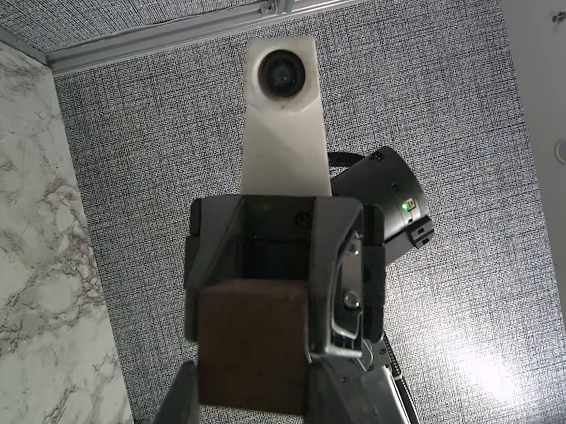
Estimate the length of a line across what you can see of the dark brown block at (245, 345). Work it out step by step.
True span ~ 2.9 cm
Opposite edges: (199, 345), (307, 347)
Span in pixels = sqrt((307 - 199)**2 + (347 - 345)**2) = 108 px
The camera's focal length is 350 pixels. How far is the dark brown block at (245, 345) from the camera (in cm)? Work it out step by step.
Depth = focal length * true span / span in pixels = 350 * 2.9 / 108 = 9.4 cm
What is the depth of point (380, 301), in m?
0.17
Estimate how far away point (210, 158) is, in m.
0.73
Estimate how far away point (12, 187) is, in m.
0.47
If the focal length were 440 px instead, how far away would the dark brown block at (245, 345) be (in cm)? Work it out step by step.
Depth = focal length * true span / span in pixels = 440 * 2.9 / 108 = 11.8 cm
